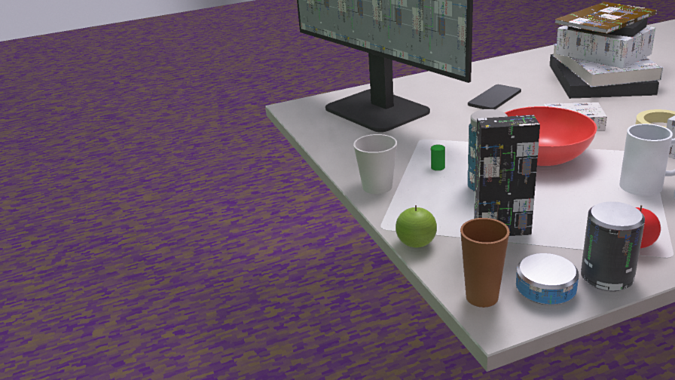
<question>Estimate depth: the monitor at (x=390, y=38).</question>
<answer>That's 1.47 m.</answer>
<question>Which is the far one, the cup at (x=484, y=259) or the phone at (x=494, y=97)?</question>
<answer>The phone, by depth.</answer>
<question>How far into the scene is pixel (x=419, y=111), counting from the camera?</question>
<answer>The depth is 1.57 m.</answer>
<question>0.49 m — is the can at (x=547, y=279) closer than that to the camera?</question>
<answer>nope</answer>
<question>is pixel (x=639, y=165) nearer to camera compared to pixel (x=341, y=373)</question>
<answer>yep</answer>
